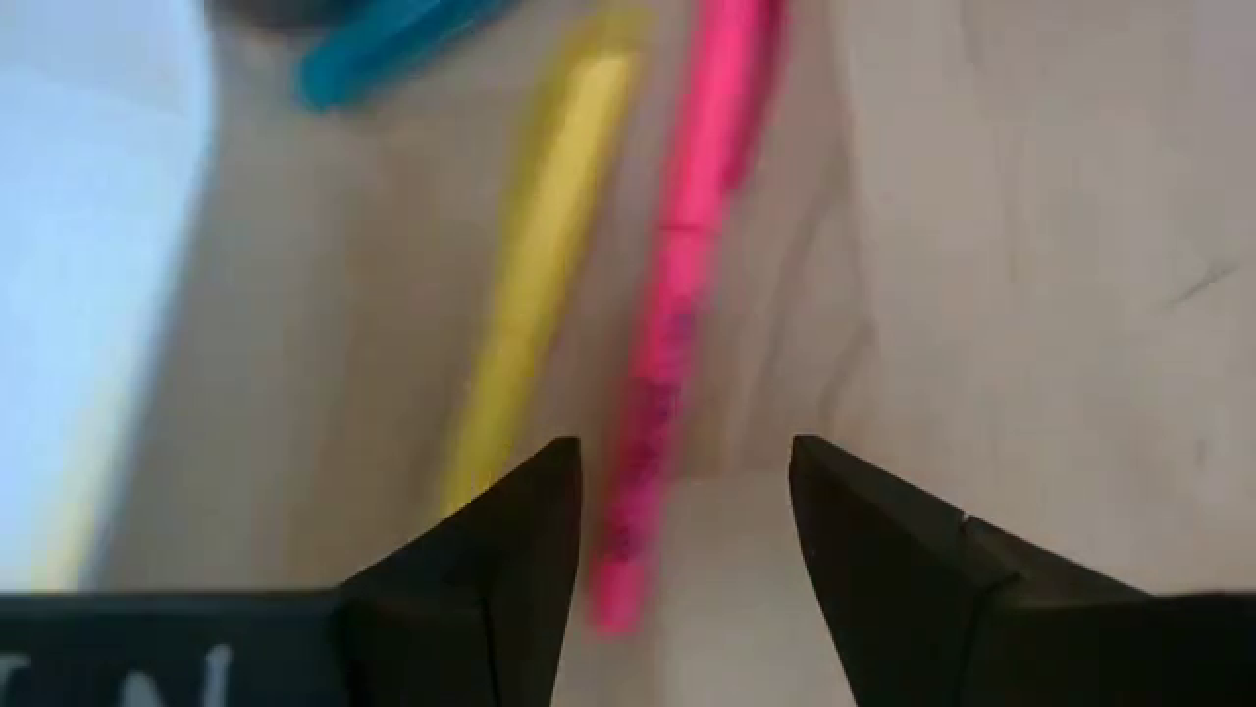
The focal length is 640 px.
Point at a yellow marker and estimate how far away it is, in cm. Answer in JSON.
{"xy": [585, 89], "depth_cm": 11.2}
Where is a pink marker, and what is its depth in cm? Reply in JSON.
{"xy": [734, 55], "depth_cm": 11.4}
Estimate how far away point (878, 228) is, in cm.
12.0
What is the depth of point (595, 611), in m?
0.120
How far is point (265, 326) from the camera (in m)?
0.120
